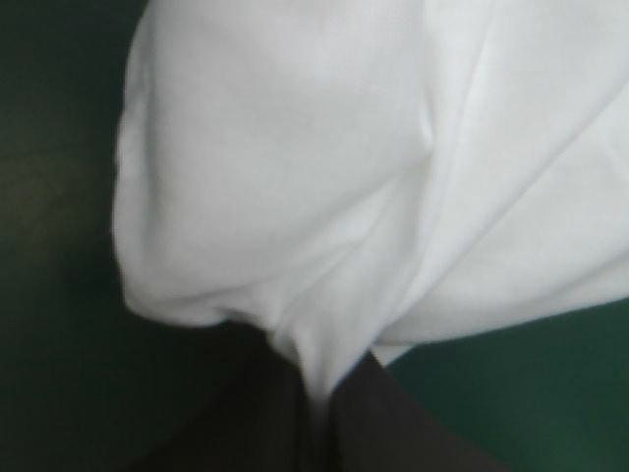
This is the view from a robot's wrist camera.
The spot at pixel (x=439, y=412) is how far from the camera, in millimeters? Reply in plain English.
From where the picture was taken, the spot at pixel (x=439, y=412) is about 129 mm away.
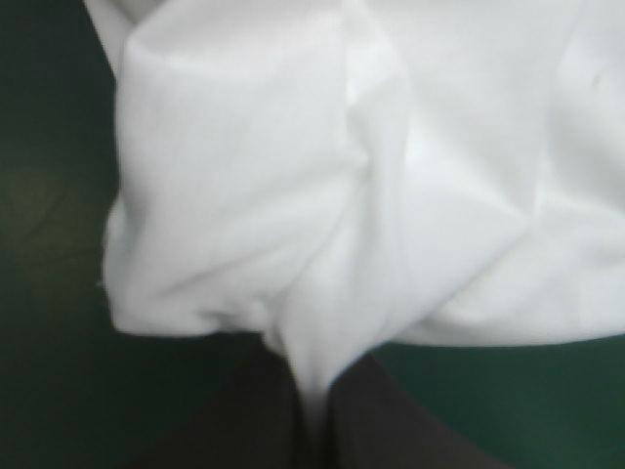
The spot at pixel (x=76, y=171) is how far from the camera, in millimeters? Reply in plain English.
From where the picture was taken, the spot at pixel (x=76, y=171) is about 143 mm away.
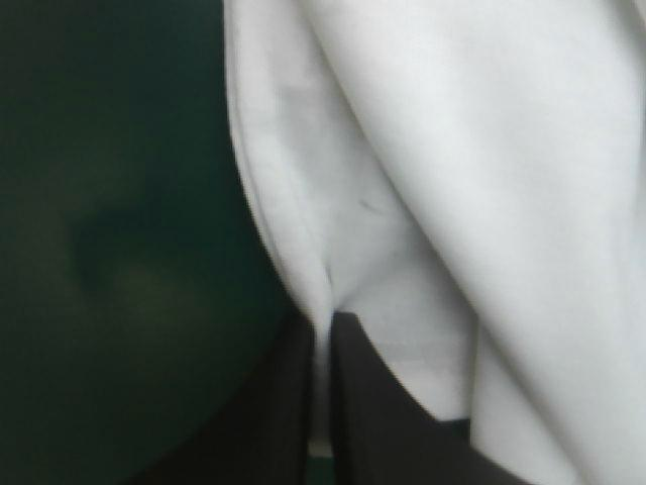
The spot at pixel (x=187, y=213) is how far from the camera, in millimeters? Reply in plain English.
From where the picture was taken, the spot at pixel (x=187, y=213) is about 113 mm away.
